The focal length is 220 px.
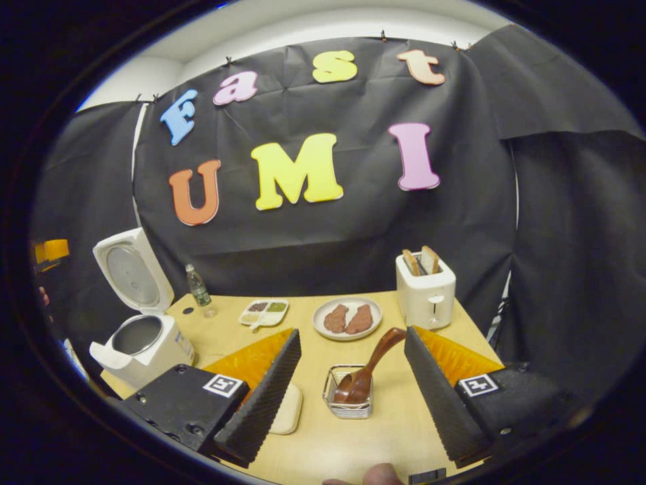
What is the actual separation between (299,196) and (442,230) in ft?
1.872

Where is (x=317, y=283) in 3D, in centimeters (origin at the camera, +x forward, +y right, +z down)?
(85.8, -2.2, 18.8)

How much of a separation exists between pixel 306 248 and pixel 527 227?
921mm

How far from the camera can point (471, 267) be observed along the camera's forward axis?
74.0 cm

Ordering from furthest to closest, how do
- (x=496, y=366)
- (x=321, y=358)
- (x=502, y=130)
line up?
(x=502, y=130) > (x=321, y=358) > (x=496, y=366)

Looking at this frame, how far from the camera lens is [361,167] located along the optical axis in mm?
754

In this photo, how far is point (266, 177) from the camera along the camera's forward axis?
0.814 metres

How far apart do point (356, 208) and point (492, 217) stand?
574mm

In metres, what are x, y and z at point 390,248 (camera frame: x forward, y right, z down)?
(0.790, 0.254, 0.027)

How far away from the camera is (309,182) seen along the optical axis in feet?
2.616

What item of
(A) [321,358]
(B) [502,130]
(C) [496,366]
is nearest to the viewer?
(C) [496,366]

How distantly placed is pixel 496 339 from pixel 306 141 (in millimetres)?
1418

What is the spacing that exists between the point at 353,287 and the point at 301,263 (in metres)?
0.233

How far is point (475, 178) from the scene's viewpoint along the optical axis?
67.3 centimetres

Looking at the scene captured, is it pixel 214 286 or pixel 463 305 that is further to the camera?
pixel 214 286

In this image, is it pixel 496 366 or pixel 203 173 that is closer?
pixel 496 366

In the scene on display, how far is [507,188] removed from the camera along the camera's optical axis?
25.22 inches

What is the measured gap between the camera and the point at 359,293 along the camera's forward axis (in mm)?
844

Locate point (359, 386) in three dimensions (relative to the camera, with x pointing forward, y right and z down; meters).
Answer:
(0.253, 0.046, 0.242)

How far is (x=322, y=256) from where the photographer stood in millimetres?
833

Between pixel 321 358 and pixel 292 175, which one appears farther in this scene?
pixel 292 175

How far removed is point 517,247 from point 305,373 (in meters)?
0.961

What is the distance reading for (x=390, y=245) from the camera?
78.7 centimetres
